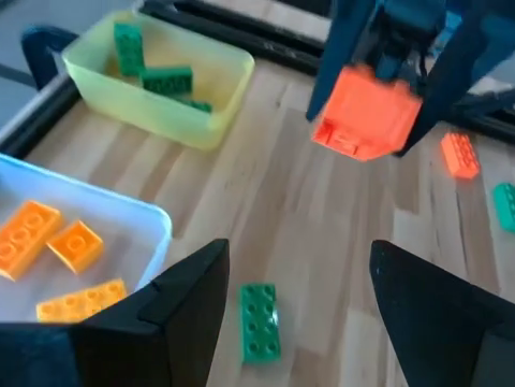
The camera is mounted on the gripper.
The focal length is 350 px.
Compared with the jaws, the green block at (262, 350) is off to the left.
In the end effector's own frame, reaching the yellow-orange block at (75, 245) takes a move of 19 cm left, 9 cm down and 17 cm forward.
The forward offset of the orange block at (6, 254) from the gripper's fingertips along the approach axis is 15 cm.
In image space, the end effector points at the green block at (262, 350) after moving down.
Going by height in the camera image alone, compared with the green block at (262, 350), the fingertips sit higher.
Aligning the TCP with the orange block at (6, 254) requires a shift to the left.
